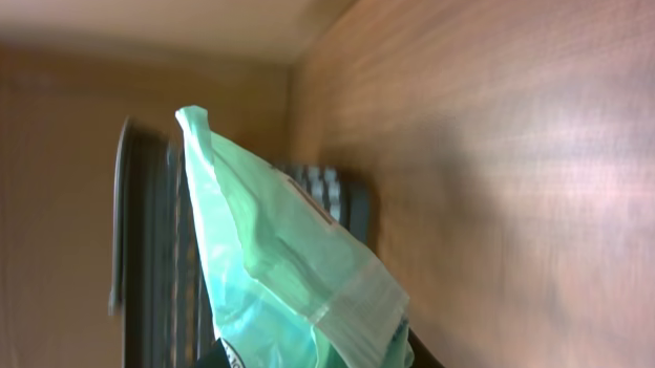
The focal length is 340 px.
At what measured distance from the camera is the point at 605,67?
19.4 centimetres

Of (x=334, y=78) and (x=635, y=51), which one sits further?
(x=334, y=78)

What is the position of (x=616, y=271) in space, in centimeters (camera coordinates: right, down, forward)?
(15.8, 4.7, 18.6)

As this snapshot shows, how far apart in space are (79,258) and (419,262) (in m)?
0.702

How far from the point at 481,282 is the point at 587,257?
3.29 inches

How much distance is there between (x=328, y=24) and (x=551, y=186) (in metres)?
0.478

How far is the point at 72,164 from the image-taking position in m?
0.673

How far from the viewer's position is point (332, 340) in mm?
64

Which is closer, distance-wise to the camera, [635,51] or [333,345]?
[333,345]

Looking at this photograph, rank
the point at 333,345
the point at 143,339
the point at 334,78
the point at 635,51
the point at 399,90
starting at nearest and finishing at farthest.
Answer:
the point at 333,345, the point at 635,51, the point at 143,339, the point at 399,90, the point at 334,78

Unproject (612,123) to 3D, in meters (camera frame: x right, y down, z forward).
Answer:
(0.159, -0.034, 0.190)

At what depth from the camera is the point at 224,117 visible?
0.772m

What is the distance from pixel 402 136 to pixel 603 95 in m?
0.194

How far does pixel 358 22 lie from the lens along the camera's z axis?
47.9 centimetres

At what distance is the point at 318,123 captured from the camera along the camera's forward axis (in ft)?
2.007

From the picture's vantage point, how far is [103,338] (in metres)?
0.717

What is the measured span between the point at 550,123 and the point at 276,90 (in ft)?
2.193

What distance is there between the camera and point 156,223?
322 mm

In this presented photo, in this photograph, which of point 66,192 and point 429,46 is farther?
point 66,192

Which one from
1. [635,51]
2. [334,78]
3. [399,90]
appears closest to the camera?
[635,51]

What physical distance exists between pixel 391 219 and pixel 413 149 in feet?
0.279

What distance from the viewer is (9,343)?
65.7 cm

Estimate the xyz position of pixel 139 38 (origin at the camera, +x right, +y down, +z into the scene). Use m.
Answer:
(-0.369, -0.286, 0.657)
